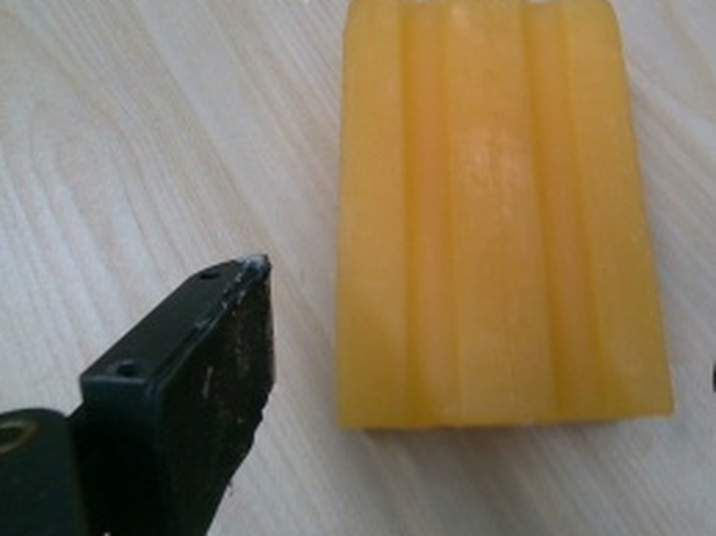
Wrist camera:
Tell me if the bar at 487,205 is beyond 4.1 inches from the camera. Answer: Yes
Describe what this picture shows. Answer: A yellow-orange block with lengthwise grooves sits on a pale wood-grain surface, with a black gripper finger at the lower left.
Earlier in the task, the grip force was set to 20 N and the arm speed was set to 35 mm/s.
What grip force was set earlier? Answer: The grip force was set to 20 N.
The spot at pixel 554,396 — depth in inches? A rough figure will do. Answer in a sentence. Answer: It's roughly 5 inches from the lens.
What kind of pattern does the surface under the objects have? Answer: It has a pale, streaky wood-grain pattern.
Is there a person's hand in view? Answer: No, there isn't.
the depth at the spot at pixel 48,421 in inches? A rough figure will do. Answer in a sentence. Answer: The depth is 3 inches.
